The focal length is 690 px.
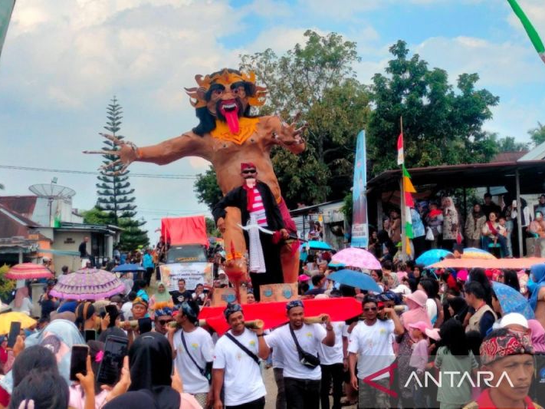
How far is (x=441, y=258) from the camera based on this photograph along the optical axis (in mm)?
12713

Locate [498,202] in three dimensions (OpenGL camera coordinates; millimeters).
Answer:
(5793, 59, -17734)

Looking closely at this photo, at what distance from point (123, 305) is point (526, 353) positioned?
23.9 ft

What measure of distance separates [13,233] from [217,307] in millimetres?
24024

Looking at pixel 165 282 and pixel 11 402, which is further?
pixel 165 282

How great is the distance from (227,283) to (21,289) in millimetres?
5171

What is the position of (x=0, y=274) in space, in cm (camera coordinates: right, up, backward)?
(-777, -199, -1962)

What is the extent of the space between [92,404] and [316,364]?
12.1 feet

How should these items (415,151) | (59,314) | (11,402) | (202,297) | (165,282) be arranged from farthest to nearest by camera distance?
(415,151) > (165,282) > (202,297) > (59,314) > (11,402)

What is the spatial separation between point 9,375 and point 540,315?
16.4 feet

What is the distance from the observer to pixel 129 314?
8.90 metres

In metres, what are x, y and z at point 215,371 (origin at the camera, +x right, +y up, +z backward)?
(-0.51, -1.48, -6.15)

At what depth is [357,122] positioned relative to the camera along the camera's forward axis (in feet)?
99.5

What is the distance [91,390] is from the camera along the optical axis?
345 centimetres

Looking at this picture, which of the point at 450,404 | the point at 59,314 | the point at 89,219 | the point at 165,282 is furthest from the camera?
the point at 89,219

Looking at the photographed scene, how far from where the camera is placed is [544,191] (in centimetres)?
1759

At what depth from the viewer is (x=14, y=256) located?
86.5 ft

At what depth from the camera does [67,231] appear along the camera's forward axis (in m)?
31.2

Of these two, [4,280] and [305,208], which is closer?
[4,280]

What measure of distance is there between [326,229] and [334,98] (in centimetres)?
776

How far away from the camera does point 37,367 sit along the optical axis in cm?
338

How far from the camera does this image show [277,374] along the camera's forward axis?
7177 mm

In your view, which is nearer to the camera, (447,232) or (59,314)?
(59,314)
